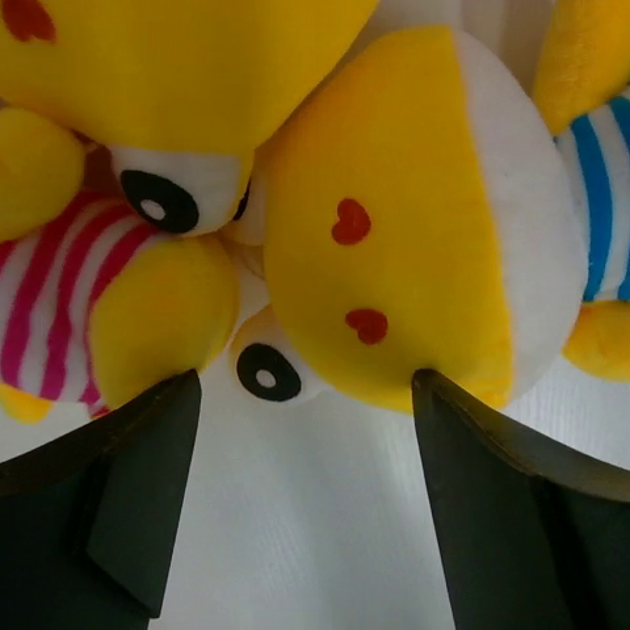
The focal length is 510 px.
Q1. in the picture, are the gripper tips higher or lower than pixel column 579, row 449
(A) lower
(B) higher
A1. (B) higher

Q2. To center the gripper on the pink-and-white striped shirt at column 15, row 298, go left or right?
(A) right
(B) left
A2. (B) left

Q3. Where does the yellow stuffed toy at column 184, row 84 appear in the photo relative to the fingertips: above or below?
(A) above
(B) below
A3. (A) above

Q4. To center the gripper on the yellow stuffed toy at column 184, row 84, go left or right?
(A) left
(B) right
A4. (A) left

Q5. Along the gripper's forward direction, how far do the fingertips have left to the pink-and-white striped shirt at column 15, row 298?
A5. 0.9 cm

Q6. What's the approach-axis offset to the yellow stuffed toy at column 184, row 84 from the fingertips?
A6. 2.5 cm

